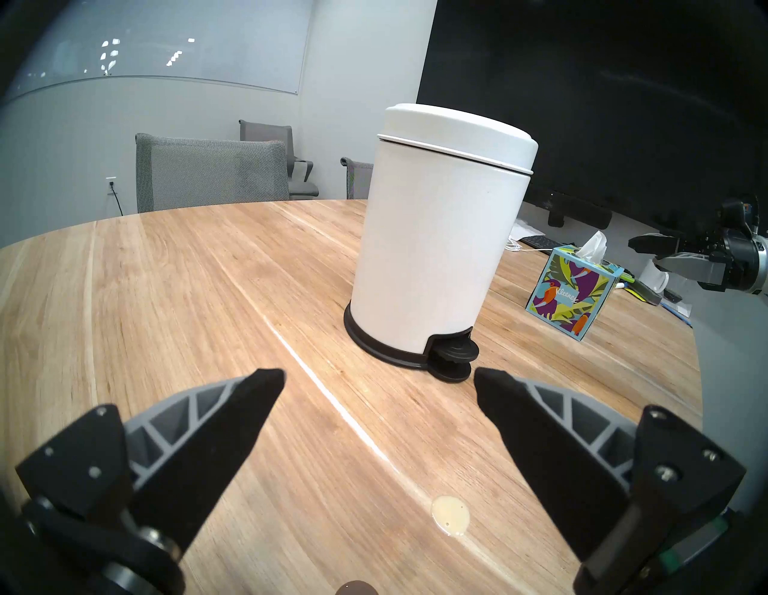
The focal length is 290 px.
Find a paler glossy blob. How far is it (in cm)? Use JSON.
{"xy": [450, 513], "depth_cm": 20.6}
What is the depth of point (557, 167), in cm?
103.9
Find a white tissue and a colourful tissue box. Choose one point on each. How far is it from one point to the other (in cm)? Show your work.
White tissue: at (595, 247), depth ≈ 45.4 cm
Colourful tissue box: at (571, 287), depth ≈ 47.4 cm
Gap across the image ≈ 7.5 cm
Depth gap = 47.4 − 45.4 = 2.0 cm
Total distance = √(gap across the image² + depth gap²) = √(7.5² + 2.0²) = 7.8 cm
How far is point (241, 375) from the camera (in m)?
0.29
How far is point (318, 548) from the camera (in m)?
0.17
